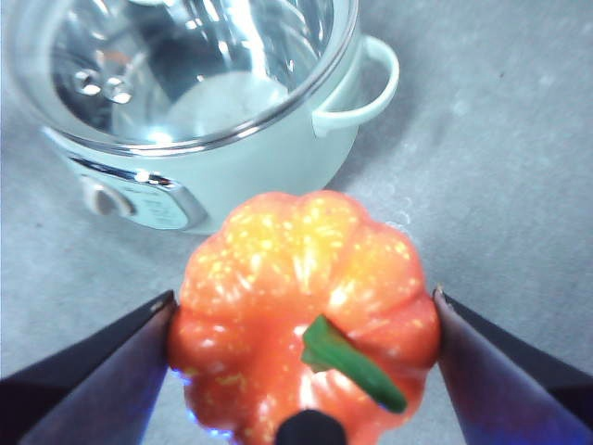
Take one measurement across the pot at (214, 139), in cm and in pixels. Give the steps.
Physical size ≈ 21.3 cm
Opposite edges: (42, 117), (374, 117)
Size in the image = 374 - 42 = 332 px
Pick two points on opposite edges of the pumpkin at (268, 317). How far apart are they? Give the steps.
Physical size ≈ 7.2 cm
Opposite edges: (175, 317), (436, 317)
Size in the image = 436 - 175 = 261 px
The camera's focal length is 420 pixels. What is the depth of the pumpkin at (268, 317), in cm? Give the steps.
Depth = focal length · physical size / size in the image = 420 · 7.2 / 261 = 11.6 cm
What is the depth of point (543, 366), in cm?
8.8
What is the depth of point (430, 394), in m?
0.30
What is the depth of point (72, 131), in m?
0.26
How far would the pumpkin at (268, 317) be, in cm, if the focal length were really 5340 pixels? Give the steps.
Depth = focal length · physical size / size in the image = 5340 · 7.2 / 261 = 147.3 cm
